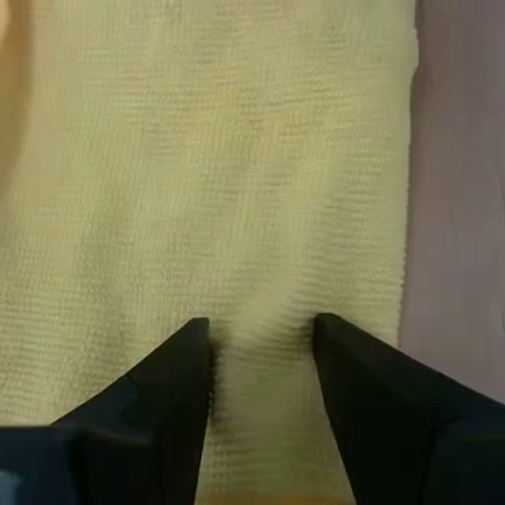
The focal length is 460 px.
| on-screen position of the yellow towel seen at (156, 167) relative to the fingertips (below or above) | Above |
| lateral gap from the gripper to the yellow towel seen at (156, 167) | Left: 2.7 cm |
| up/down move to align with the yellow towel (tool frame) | Up: 3.6 cm |
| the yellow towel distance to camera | 12.4 cm |
